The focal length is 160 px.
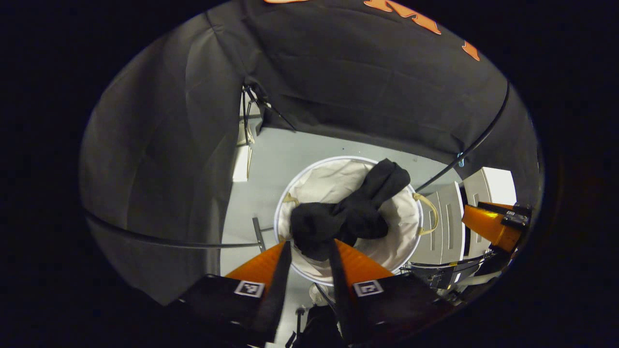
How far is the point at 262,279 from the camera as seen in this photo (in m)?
0.070

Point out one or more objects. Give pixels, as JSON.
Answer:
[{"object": "black clothes", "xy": [348, 212]}, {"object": "round white laundry hamper", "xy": [329, 181]}, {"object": "grey floor", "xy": [290, 159]}]
